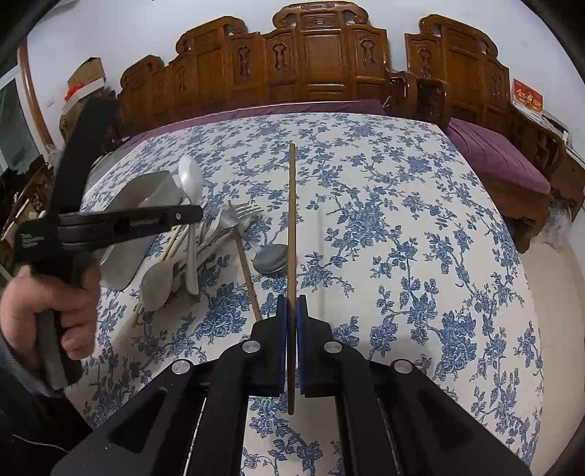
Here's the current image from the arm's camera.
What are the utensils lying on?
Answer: A table with a patterned cloth
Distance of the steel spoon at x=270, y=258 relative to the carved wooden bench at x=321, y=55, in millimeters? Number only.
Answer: 1241
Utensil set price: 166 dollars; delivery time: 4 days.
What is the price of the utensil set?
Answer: The utensil set costs 166 dollars.
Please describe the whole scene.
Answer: A table covered with a floral cloth has a pile of spoons and other utensils next to a metal container on its side. Carved wooden seating with purple cushions runs around the far side of the table. A hand holds a black device on the left, and black gripper jaws reach in from the bottom with a long thin wooden stick between them.
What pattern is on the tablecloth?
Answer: Blue floral print on white
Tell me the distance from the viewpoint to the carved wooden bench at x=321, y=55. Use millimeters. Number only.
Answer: 876
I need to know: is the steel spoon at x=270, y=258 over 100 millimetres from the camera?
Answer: yes
